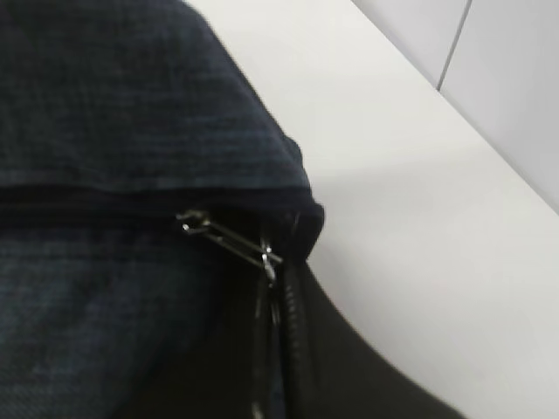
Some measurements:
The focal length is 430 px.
Prompt: the depth at the surface at 398,38?
Response: 486 millimetres

Prompt: Estimate the real-world distance between the surface at 333,144 and the surface at 520,234.
Response: 158 millimetres

Prompt: What depth would a depth sensor at the camera report for the surface at 333,144?
Response: 370 millimetres

Prompt: At what distance from the camera does the surface at 373,236 appear?
Response: 309 millimetres

